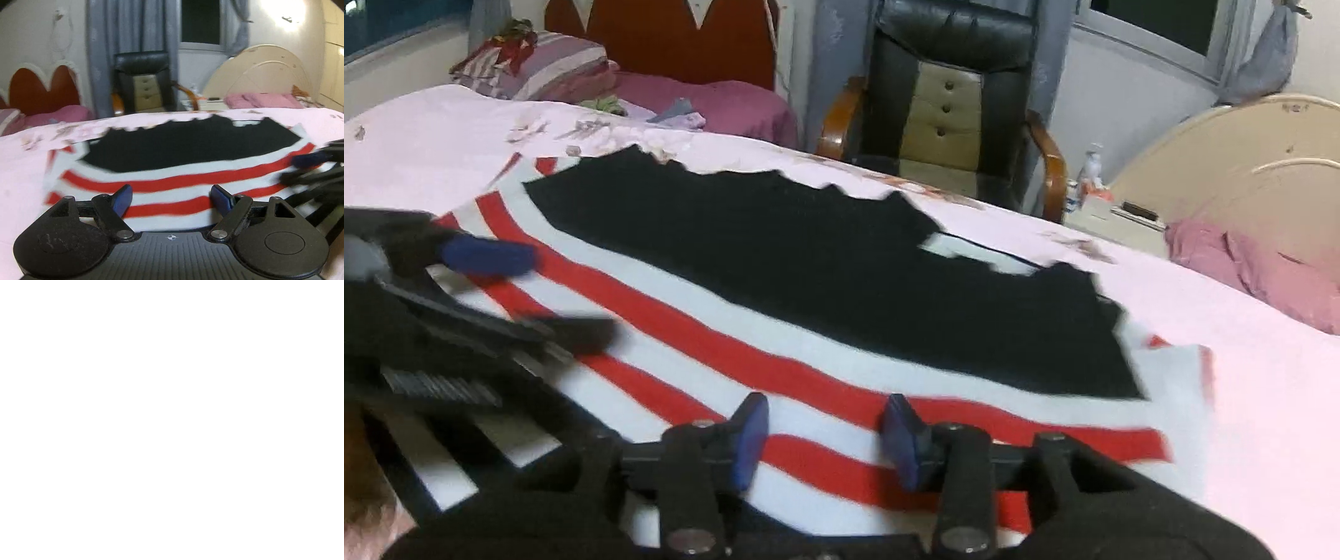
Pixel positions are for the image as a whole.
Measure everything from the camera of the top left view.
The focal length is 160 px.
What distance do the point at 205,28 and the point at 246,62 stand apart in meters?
0.543

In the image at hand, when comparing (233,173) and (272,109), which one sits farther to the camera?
(272,109)

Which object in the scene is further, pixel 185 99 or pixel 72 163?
pixel 185 99

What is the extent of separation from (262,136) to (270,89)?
1.782m

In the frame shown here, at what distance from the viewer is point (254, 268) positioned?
41mm

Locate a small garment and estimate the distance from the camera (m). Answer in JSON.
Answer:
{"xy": [172, 172], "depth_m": 0.189}

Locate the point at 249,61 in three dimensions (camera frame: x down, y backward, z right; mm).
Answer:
(-907, -1366, 808)

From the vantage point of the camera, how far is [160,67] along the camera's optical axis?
1150mm

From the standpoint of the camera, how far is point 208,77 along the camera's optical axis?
4.879 feet

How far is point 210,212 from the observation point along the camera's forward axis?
142 mm

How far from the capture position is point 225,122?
298 millimetres

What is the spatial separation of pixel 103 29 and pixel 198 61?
93.8cm

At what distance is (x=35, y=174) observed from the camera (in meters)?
0.181

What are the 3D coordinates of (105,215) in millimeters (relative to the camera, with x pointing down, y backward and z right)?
(35, -75, -35)

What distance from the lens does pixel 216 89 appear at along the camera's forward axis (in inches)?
59.75

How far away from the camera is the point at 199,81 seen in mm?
1501

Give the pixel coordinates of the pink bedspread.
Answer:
(26, 163)

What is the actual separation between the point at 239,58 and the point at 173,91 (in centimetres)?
79.8

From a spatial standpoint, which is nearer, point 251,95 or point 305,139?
point 305,139
